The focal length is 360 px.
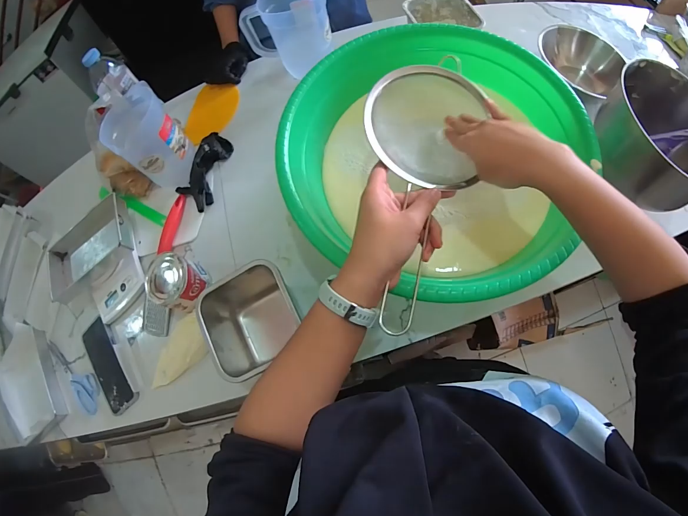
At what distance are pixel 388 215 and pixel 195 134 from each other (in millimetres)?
463

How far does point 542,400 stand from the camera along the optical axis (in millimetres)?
220

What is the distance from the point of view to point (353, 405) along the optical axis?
270 mm

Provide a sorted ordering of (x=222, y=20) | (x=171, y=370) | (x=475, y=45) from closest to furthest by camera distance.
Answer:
(x=475, y=45) < (x=171, y=370) < (x=222, y=20)

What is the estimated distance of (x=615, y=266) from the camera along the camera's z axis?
25.0 centimetres

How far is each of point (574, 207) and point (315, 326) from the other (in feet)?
0.807

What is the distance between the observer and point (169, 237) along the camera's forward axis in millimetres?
543

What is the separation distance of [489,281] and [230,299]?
338 millimetres

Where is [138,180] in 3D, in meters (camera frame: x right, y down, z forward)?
(-0.367, -0.138, 0.558)

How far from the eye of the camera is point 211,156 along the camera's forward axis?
1.842ft

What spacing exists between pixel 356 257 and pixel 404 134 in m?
0.174

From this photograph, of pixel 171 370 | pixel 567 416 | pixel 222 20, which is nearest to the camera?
pixel 567 416

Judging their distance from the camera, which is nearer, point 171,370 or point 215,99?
point 171,370

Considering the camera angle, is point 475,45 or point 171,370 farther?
point 171,370

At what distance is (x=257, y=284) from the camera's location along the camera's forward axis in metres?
0.490

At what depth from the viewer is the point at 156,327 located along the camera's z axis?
0.524 meters

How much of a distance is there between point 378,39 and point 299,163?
208mm

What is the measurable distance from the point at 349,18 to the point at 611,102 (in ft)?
1.960

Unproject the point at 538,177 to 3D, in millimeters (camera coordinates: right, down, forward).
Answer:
(164, -72, 274)

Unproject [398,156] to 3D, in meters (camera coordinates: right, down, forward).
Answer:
(0.058, -0.111, 0.383)

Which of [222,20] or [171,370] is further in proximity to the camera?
[222,20]

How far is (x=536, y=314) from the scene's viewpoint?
83.3 centimetres

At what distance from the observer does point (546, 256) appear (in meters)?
0.328
